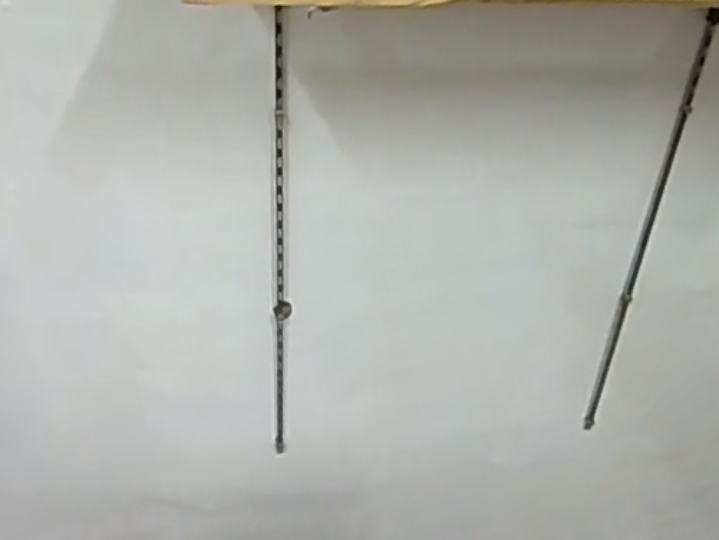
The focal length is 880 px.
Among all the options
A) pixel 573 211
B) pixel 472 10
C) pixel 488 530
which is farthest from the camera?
pixel 488 530

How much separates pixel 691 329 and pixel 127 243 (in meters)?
0.867

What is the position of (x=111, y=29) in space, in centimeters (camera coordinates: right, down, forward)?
(-26.0, -25.1, 93.0)

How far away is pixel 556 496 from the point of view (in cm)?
151.0

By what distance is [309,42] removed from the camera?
98.0 centimetres

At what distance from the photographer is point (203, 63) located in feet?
3.171

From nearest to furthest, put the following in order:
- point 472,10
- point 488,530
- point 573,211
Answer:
point 472,10 < point 573,211 < point 488,530

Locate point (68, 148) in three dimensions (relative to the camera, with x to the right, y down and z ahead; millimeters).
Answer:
(-337, -140, 1022)

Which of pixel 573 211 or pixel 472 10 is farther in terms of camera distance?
pixel 573 211

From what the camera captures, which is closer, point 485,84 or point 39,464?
point 485,84

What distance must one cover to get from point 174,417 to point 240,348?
20.2cm

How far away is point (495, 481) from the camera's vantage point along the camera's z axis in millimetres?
1484

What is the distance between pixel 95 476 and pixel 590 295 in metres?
0.852

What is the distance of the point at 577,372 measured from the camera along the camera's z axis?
1.358 meters

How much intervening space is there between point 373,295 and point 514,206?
0.788 ft

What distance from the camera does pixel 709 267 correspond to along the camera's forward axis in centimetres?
130.8

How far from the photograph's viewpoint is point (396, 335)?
133.8 cm

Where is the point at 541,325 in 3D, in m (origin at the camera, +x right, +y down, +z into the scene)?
(0.276, 0.084, 1.320)

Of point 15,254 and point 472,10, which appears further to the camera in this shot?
point 15,254

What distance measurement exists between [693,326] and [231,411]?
735 mm

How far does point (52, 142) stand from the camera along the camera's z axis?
3.316ft

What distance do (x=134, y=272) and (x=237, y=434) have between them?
33.8 cm

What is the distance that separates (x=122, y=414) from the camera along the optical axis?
1.365m
